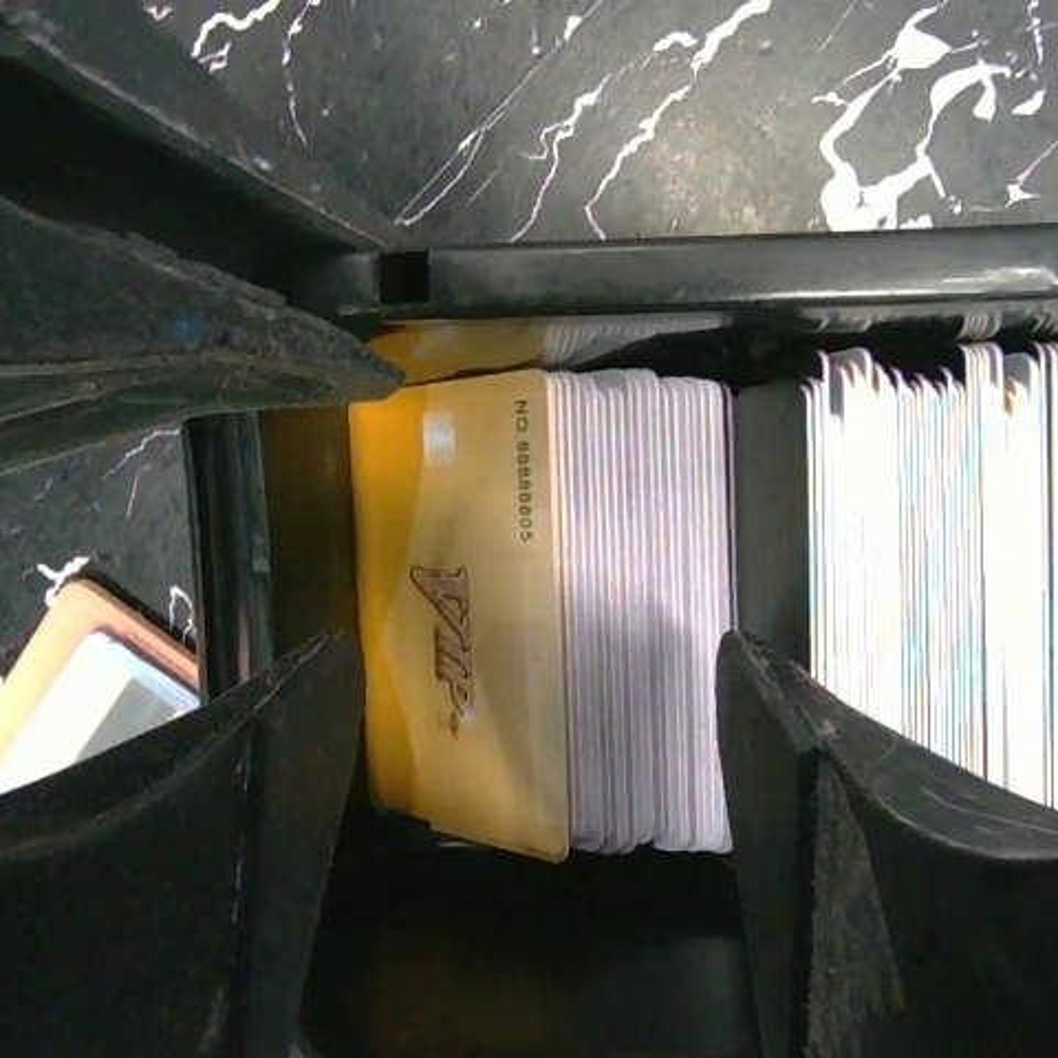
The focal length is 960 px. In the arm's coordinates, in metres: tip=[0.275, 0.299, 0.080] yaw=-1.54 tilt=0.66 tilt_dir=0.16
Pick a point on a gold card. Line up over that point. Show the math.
Gold card: at (455, 490)
Spot straight below the gripper: (548, 614)
Gap right in the image ≈ -0.018 m
Gap up in the image ≈ 0.020 m
Image right, in the arm's axes = (cos(yaw), sin(yaw)) = (cos(-1.54), sin(-1.54)) = (0.031, -1.000)
Image up, in the arm's axes = (-sin(yaw), cos(yaw)) = (1.000, 0.031)
Move = gap right × image right + gap up × image up = -0.018 × (0.031, -1.000) + 0.020 × (1.000, 0.031) = (0.019, 0.019) m
Goal = tip + move = (0.275, 0.299) + (0.019, 0.019) = (0.294, 0.318) m
Distance to move = √(0.019² + 0.019²) = 0.027 m
Lined up before the move (within 0.02 m)? 0.027 ≥ 0.02, so no
